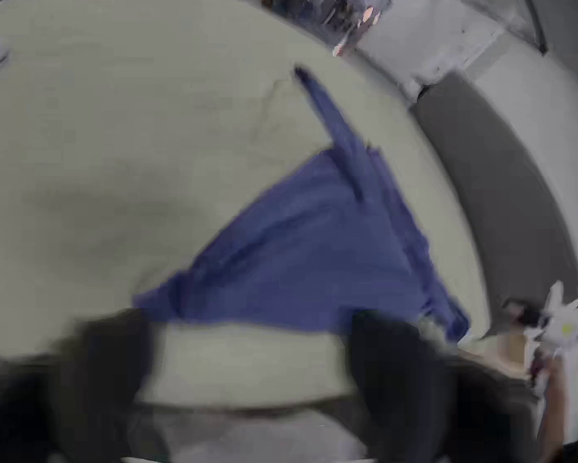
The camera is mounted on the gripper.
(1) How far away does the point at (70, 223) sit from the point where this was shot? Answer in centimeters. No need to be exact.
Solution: 15 cm.
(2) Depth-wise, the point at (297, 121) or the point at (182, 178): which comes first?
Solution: The point at (182, 178).
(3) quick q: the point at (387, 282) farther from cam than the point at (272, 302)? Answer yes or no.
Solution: Yes.
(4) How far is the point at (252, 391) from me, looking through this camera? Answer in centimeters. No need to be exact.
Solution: 20 cm.
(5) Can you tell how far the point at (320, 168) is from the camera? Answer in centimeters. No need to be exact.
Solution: 40 cm.
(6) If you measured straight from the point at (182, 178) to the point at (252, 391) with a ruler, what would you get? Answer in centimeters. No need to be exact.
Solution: 24 cm.
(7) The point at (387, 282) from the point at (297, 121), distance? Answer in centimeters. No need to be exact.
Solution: 34 cm.
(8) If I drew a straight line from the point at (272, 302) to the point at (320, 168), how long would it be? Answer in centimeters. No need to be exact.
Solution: 25 cm.
